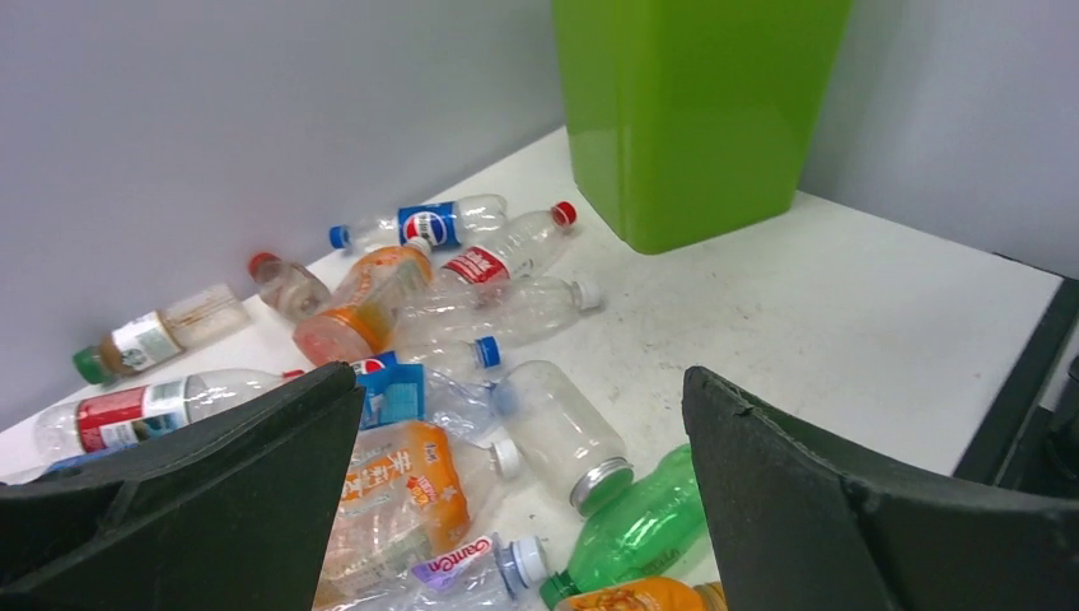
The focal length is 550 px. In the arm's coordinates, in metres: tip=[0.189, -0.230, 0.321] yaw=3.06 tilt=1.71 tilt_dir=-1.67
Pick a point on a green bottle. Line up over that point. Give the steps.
Green bottle: at (641, 523)
Where the gripper would land: below the picture
Error right in the picture ≈ 0.055 m
Error up in the picture ≈ 0.085 m
Picture right, in the arm's axes = (cos(yaw), sin(yaw)) = (cos(3.06), sin(3.06)) = (-0.997, 0.082)
Picture up, in the arm's axes = (-sin(yaw), cos(yaw)) = (-0.082, -0.997)
Move = error right × picture right + error up × picture up = 0.055 × (-0.997, 0.082) + 0.085 × (-0.082, -0.997) = (-0.062, -0.080) m
Goal = tip + move = (0.189, -0.230) + (-0.062, -0.080) = (0.127, -0.310) m
Distance to move = √((-0.062)² + (-0.080)²) = 0.101 m
Lined up before moving (within 0.02 m)? 0.101 ≥ 0.02, so no
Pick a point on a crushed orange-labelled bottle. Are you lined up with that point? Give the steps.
Crushed orange-labelled bottle: at (396, 490)
Where the gripper would land: below the picture
Error right in the picture ≈ -0.121 m
Error up in the picture ≈ 0.108 m
Picture right, in the arm's axes = (cos(yaw), sin(yaw)) = (cos(3.06), sin(3.06)) = (-0.997, 0.082)
Picture up, in the arm's axes = (-sin(yaw), cos(yaw)) = (-0.082, -0.997)
Move = error right × picture right + error up × picture up = -0.121 × (-0.997, 0.082) + 0.108 × (-0.082, -0.997) = (0.112, -0.118) m
Goal = tip + move = (0.189, -0.230) + (0.112, -0.118) = (0.301, -0.348) m
Distance to move = √(0.112² + (-0.118)²) = 0.163 m
Lined up (within 0.02 m)? 0.163 ≥ 0.02, so no
